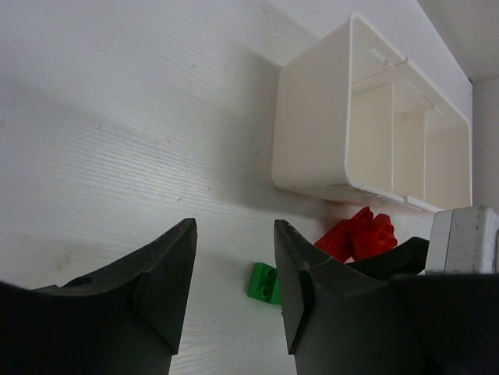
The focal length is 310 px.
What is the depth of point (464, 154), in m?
0.412
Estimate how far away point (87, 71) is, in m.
0.196
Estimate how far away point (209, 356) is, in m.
0.241
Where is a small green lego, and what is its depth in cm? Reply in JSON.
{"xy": [263, 289], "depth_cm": 26.6}
